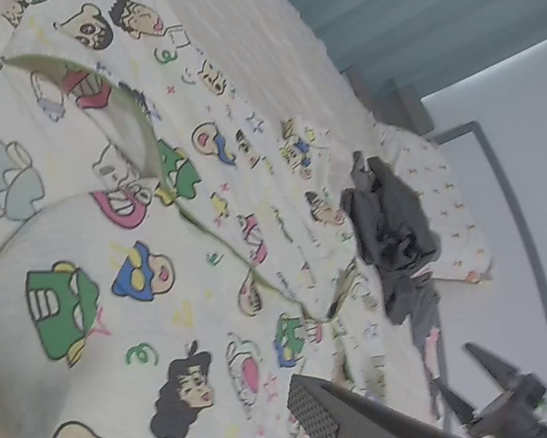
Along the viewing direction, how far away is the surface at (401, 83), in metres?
1.998 metres
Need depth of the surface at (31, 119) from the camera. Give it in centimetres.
15.7 centimetres
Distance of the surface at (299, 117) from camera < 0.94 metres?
Yep
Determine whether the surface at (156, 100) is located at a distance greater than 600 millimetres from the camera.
Nope
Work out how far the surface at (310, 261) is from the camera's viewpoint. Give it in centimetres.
44.2 centimetres
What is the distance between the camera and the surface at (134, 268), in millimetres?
199 millimetres
